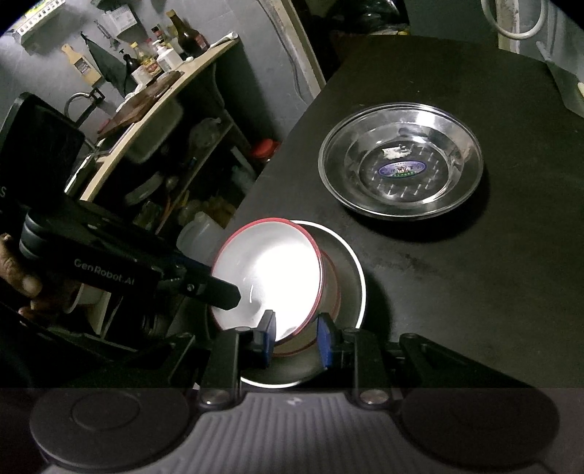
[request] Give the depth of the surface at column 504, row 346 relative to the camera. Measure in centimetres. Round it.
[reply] The camera is 15 cm from the surface at column 504, row 346.
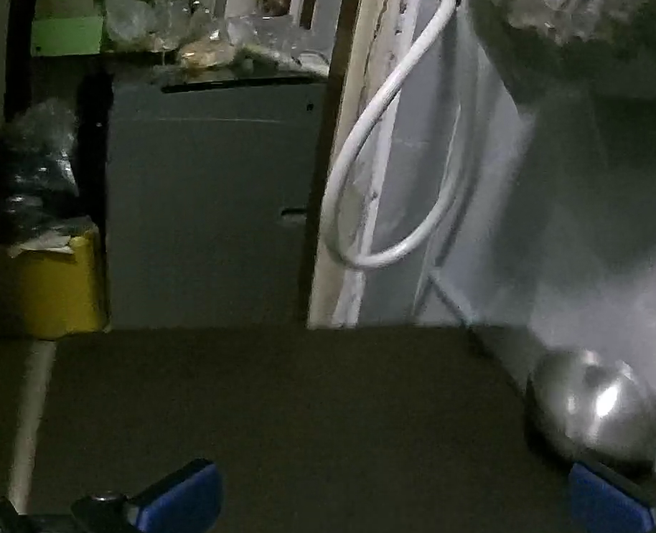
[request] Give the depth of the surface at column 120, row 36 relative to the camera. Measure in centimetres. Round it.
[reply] The camera is 145 cm from the surface at column 120, row 36.
